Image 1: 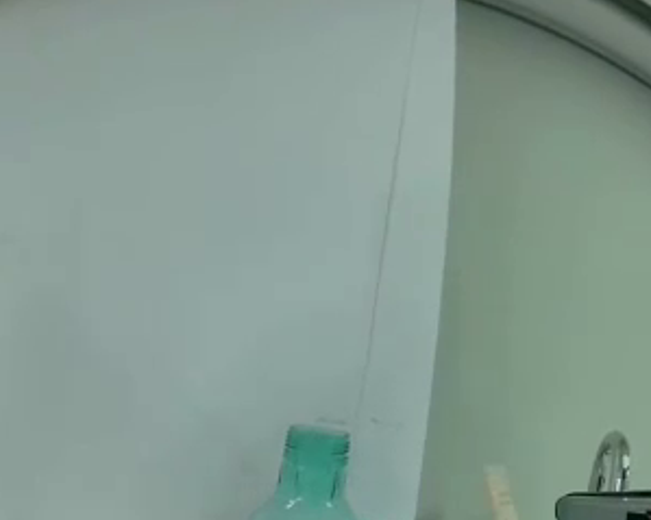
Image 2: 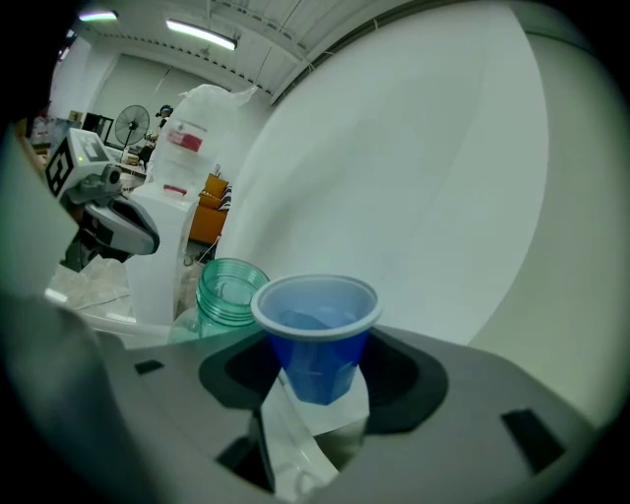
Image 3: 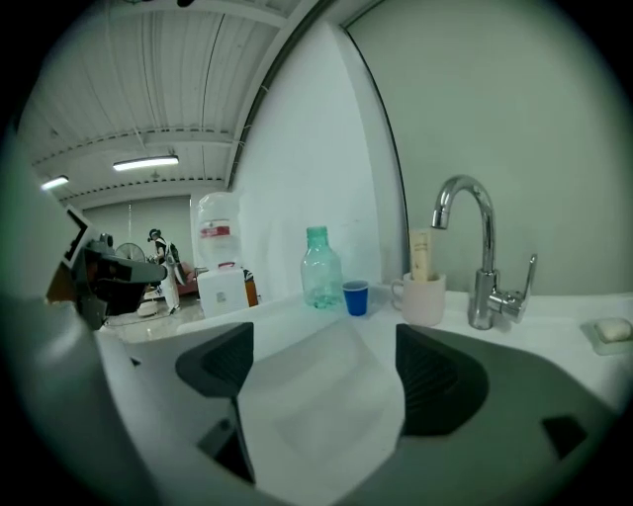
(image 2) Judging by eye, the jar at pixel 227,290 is 118mm from the camera.
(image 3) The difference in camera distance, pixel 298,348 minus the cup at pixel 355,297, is -104mm.
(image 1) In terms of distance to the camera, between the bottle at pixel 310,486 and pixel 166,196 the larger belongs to pixel 166,196.
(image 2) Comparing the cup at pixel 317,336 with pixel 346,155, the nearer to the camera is the cup at pixel 317,336.
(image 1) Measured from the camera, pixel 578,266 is 661mm away.
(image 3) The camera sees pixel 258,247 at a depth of 1496mm.
